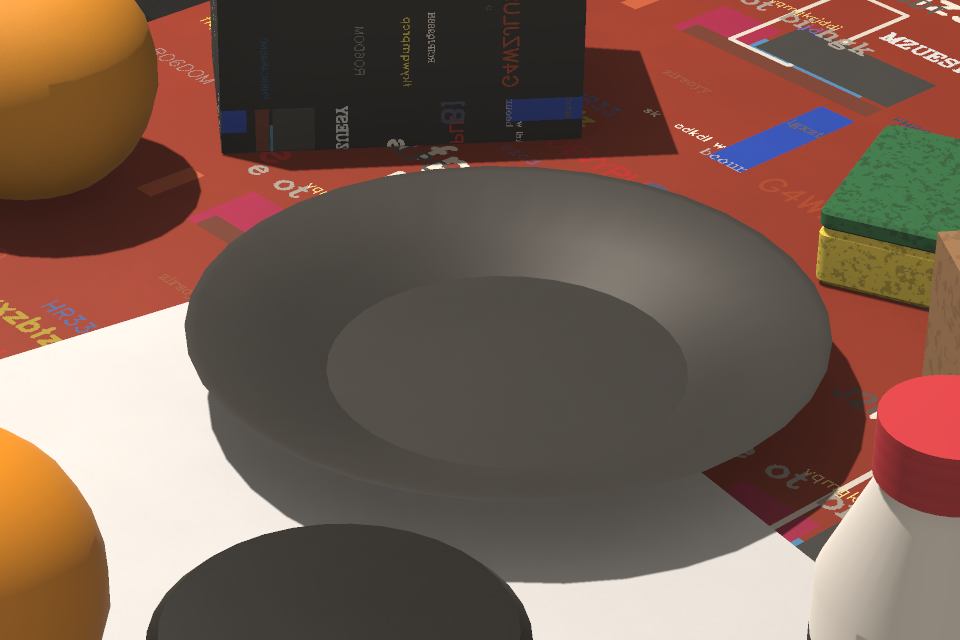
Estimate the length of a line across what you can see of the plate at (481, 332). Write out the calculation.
Physical size ~ 17.3 cm
Endpoints: (184, 325), (831, 342)
Size in pixels = sqrt((831 - 184)**2 + (342 - 325)**2) = 647 px
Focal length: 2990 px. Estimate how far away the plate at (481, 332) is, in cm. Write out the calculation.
Distance from the camera = focal length * physical size / size in pixels = 2990 * 17.3 / 647 = 79.9 cm
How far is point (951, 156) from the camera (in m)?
0.88
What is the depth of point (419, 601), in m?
0.47
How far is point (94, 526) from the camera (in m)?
0.67
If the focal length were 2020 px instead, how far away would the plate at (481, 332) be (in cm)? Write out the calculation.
Distance from the camera = focal length * physical size / size in pixels = 2020 * 17.3 / 647 = 54.0 cm
